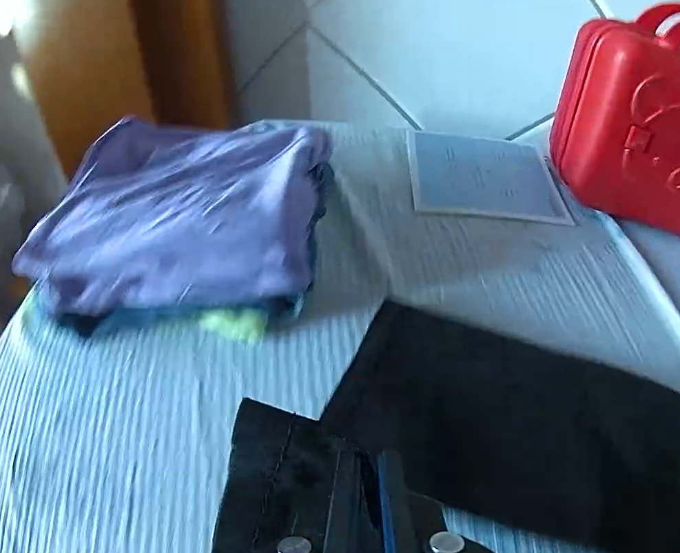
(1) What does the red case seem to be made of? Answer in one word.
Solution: Plastic
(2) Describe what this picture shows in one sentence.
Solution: A gripper reaches over a table covered with a pale striped cloth, which holds a stack of folded clothes with a purple one on top, a piece of black fabric, a flat pale rectangular item and a red case with a handle.
(3) How far does the white tiled wall at (472, 12) lie from the point of view of this shot?
Solution: The picture puts the white tiled wall at (472, 12) at a depth of 59.9 centimeters.
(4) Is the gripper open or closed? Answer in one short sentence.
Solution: The gripper looks nearly closed, with only a narrow gap between its jaws.
(5) Calculate the distance from the pale blue striped cloth at (94, 473) to the purple garment at (176, 225).
Solution: The pale blue striped cloth at (94, 473) and the purple garment at (176, 225) are 19.8 centimeters apart.
